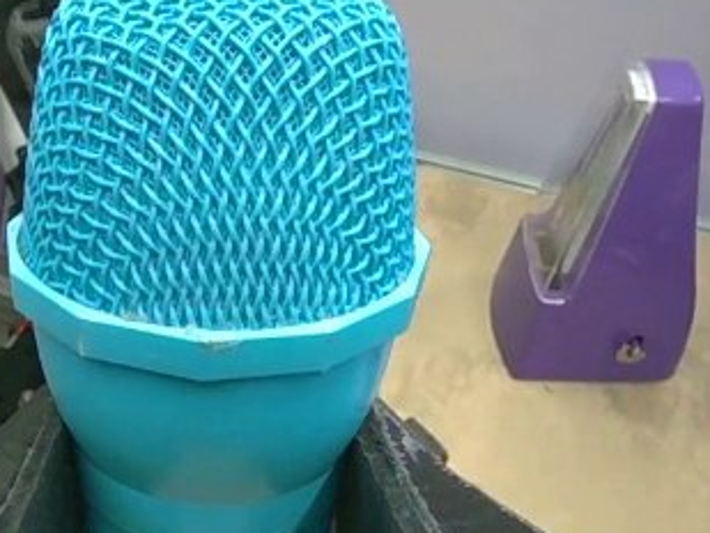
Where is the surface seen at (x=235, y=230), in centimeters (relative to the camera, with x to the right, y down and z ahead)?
(-1.2, -0.3, 9.8)

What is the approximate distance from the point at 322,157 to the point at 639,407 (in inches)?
22.56

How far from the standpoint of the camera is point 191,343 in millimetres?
97

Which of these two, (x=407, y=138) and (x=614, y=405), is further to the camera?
(x=614, y=405)

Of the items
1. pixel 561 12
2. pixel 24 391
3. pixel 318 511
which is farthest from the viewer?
pixel 561 12

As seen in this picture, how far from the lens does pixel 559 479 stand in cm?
59.8

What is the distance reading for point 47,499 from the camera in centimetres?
9.3

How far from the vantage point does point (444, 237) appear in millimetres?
732

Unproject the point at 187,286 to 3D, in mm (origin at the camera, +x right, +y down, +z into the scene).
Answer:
(-17, 2, 98)

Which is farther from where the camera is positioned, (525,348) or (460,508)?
(525,348)

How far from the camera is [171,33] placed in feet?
0.31

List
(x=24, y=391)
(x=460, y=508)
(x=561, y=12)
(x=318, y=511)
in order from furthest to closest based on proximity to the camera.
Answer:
(x=561, y=12), (x=24, y=391), (x=318, y=511), (x=460, y=508)

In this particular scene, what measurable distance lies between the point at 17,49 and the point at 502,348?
48.8 centimetres

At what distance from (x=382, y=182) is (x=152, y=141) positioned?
0.080 feet

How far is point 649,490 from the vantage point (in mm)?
596

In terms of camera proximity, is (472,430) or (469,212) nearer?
(472,430)

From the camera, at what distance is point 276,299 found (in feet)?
0.33

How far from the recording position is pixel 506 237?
734 millimetres

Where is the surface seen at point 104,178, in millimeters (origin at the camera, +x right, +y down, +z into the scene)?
(-25, -9, 97)

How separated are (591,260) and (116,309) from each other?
1.676 feet

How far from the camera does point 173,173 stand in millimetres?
96

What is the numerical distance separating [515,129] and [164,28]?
731 millimetres
